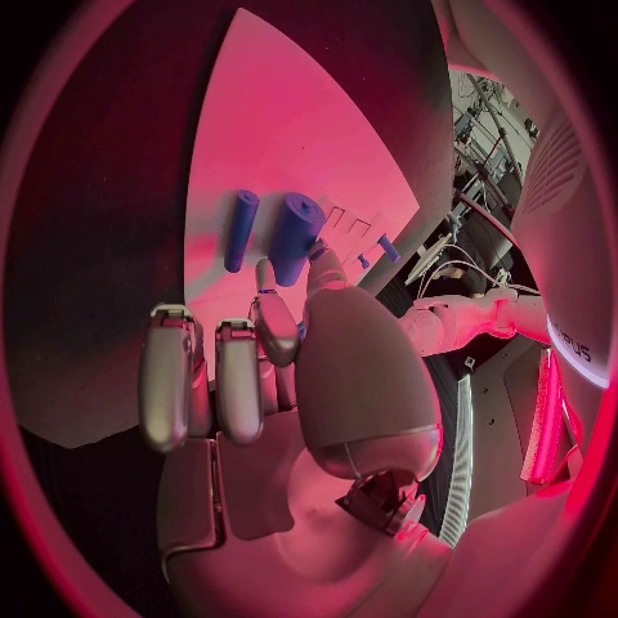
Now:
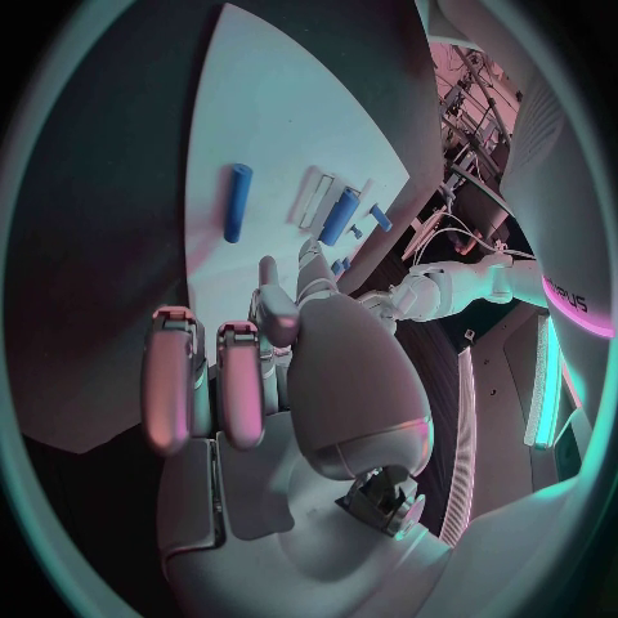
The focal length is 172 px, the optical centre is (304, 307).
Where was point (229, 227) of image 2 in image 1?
[231, 256]
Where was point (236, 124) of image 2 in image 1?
[242, 146]
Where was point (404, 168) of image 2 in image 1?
[415, 198]
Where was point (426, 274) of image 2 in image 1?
[431, 309]
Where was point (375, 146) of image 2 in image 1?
[387, 176]
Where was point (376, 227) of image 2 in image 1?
[382, 255]
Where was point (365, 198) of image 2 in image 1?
[373, 230]
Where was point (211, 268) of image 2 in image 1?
[211, 293]
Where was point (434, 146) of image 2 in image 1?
[445, 176]
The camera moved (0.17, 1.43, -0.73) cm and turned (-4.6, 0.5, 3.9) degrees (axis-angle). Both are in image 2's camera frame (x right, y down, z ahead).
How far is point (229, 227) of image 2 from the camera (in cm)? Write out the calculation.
In image 1: (231, 256)
Lens distortion: too large to triangulate
Depth: about 11.7 cm
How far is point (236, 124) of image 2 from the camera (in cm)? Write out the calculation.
In image 1: (242, 146)
Lens distortion: too large to triangulate
Depth: about 7.7 cm
